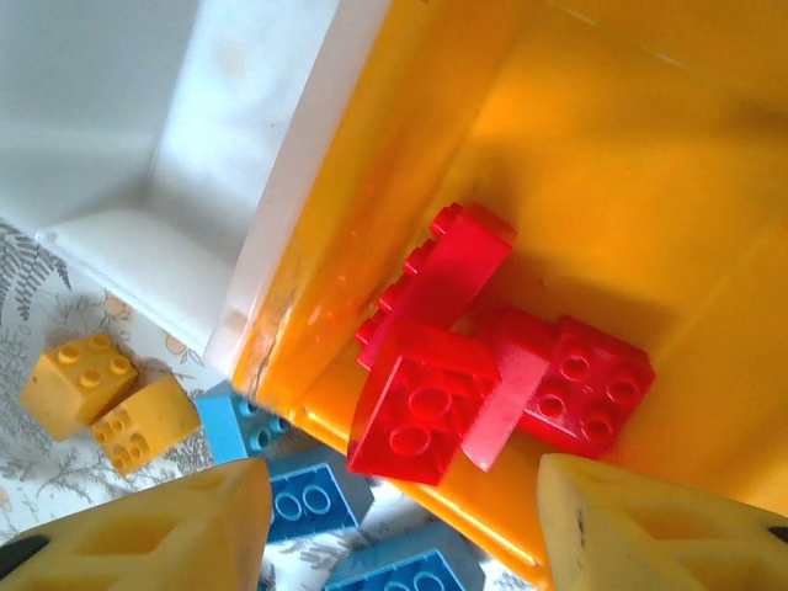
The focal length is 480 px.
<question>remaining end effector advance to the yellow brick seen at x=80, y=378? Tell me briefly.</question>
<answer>About 12.1 centimetres.</answer>
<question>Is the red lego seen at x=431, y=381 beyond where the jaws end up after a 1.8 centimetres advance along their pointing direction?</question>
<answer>Yes</answer>
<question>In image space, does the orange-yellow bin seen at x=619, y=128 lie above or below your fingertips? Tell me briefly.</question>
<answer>The orange-yellow bin seen at x=619, y=128 appears above the fingertips in the picture.</answer>
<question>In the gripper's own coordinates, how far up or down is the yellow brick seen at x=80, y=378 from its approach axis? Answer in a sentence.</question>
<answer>It's 6.1 centimetres down.</answer>
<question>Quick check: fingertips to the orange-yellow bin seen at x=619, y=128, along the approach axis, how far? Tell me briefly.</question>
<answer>About 9.2 centimetres.</answer>
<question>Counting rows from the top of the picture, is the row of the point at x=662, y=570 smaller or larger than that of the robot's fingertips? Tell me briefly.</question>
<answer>The row number is larger for the point at x=662, y=570.</answer>
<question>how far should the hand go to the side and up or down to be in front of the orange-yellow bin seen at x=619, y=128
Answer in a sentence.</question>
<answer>It needs 7.1 centimetres right and 5.5 centimetres up.</answer>
